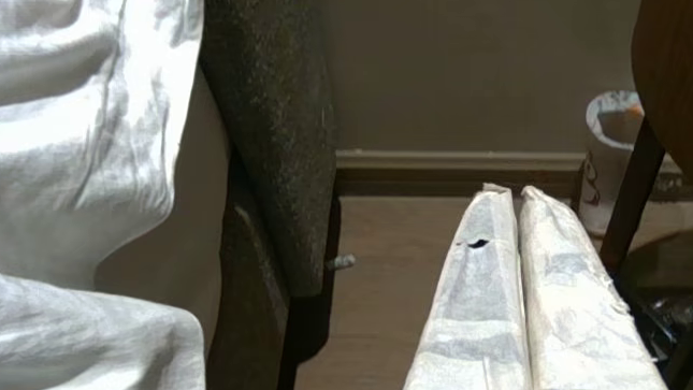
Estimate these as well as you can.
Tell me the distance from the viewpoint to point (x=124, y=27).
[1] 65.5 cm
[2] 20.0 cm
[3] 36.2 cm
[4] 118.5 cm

[3] 36.2 cm

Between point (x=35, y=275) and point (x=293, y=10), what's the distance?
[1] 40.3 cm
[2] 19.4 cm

[1] 40.3 cm

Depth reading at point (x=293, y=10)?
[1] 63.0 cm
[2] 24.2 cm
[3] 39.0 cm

[1] 63.0 cm

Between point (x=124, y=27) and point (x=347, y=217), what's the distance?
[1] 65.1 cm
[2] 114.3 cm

[1] 65.1 cm

